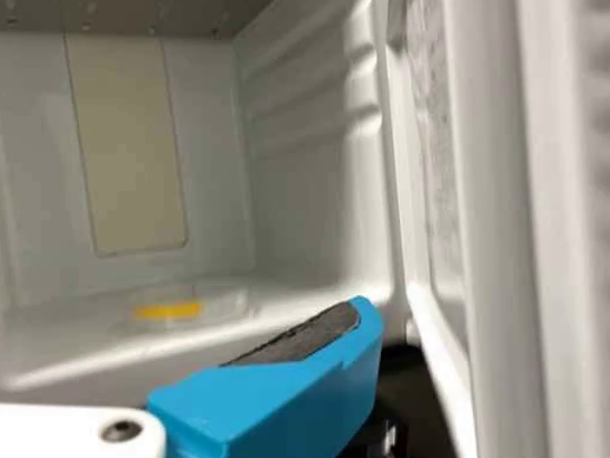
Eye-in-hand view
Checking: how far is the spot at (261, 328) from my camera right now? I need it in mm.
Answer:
353 millimetres
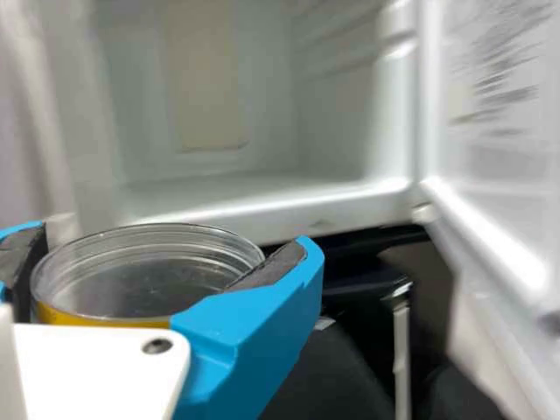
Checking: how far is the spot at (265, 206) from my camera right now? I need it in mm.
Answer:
341 millimetres
